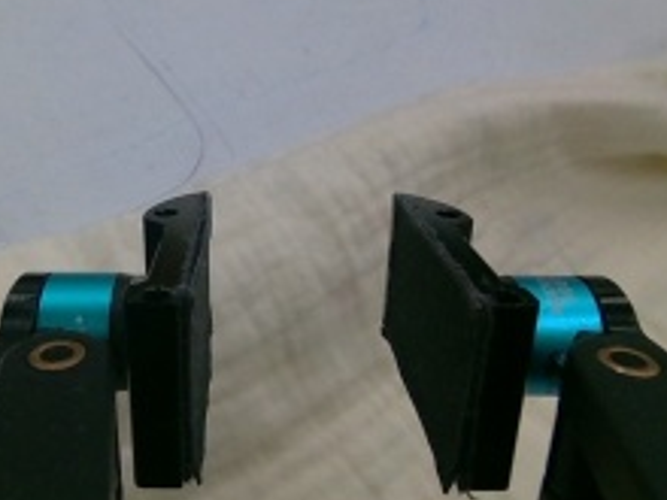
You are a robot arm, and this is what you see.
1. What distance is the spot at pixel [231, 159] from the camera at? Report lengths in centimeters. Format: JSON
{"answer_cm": 21.8}
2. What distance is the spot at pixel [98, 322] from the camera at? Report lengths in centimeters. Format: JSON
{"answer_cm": 7.6}
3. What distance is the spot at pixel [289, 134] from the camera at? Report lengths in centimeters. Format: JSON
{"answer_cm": 23.1}
